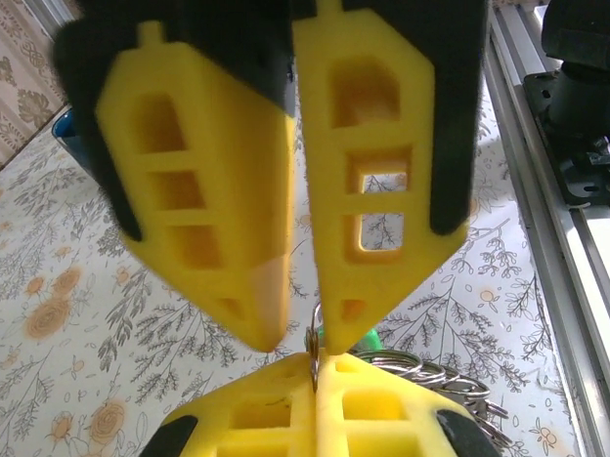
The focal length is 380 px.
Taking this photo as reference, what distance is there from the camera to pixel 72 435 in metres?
0.284

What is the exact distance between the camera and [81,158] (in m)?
0.444

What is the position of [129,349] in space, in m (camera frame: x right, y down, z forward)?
(-0.149, 0.102, 0.322)

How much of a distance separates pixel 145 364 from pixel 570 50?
16.49 inches

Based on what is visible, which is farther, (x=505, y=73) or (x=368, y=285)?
(x=505, y=73)

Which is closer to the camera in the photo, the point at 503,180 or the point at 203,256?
the point at 203,256

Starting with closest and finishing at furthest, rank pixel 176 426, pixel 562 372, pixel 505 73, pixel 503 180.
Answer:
pixel 176 426 → pixel 562 372 → pixel 503 180 → pixel 505 73

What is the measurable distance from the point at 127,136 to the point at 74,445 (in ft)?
1.012

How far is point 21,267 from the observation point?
0.427 m

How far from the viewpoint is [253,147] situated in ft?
0.255

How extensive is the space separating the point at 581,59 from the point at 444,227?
0.326 m

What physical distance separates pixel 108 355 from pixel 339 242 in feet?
1.077

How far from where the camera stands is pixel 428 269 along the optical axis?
0.064 meters

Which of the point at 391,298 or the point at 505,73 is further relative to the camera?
the point at 505,73

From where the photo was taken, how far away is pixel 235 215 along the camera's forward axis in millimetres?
69

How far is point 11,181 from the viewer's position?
0.564 metres

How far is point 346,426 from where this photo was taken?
6.0cm

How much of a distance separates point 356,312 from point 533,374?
0.229m

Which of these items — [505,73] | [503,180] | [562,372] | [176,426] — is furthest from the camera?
[505,73]

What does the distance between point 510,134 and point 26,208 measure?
0.601m

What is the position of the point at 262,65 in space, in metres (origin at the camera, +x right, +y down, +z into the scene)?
(-0.009, -0.035, 0.083)

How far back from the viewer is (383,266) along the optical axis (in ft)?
0.215

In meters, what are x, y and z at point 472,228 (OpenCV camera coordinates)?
(0.143, 0.000, 0.323)
